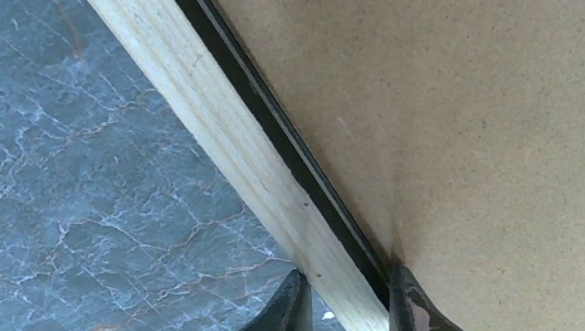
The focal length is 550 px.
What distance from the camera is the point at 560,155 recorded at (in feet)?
0.410

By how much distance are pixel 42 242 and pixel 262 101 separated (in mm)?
94

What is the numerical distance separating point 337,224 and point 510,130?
5.2cm

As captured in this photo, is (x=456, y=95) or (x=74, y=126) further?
(x=74, y=126)

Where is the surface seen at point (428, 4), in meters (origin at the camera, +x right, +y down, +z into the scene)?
(0.028, -0.033, 0.113)

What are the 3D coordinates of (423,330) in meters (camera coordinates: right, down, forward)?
(0.024, 0.030, 0.096)

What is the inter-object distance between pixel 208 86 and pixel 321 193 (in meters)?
0.039

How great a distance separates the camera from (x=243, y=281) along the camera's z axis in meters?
0.176

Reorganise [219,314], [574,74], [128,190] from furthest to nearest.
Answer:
[219,314], [128,190], [574,74]

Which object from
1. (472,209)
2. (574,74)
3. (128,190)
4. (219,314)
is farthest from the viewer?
(219,314)

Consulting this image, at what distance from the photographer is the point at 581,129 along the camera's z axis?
12.0 cm

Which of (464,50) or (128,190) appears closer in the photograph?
(464,50)

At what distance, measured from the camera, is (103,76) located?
140mm

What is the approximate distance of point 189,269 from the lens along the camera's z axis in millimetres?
177

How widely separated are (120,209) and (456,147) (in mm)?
98

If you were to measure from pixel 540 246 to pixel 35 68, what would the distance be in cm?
13.7

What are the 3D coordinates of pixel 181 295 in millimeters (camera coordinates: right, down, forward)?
(-37, 44, 185)

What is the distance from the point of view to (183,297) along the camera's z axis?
18.5cm

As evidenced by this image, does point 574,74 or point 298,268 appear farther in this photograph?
point 298,268

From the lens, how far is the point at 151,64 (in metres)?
0.132

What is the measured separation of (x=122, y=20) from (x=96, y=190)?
0.184ft

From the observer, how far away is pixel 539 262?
0.144 m

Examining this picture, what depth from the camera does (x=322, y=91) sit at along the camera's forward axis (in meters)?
0.129
